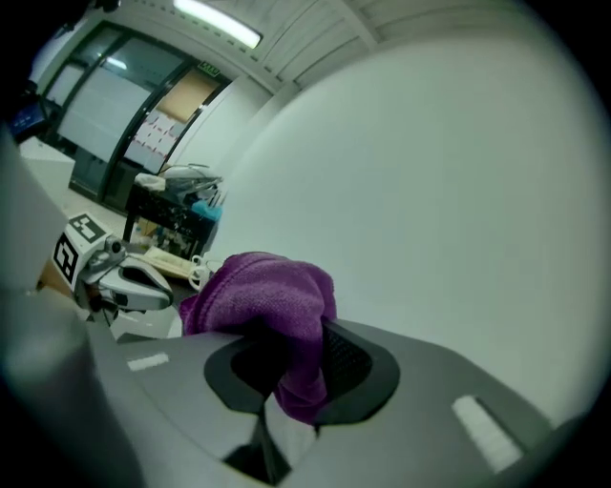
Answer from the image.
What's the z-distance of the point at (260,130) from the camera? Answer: 1606 mm
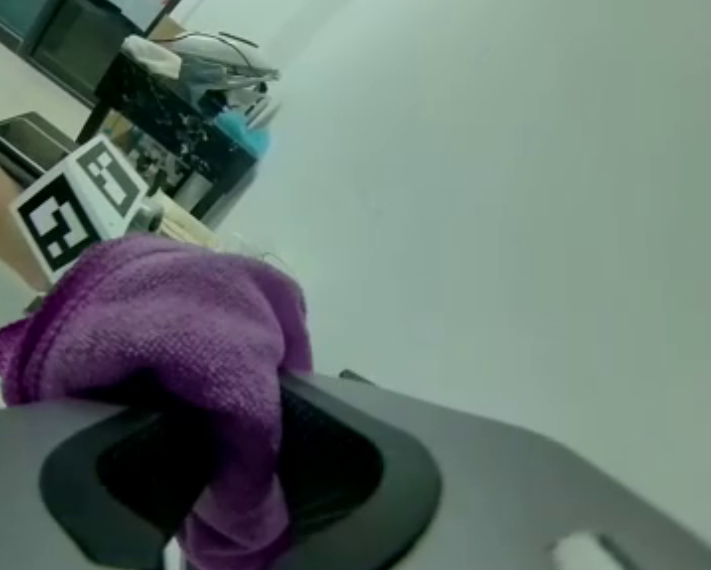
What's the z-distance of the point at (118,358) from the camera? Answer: 62 mm
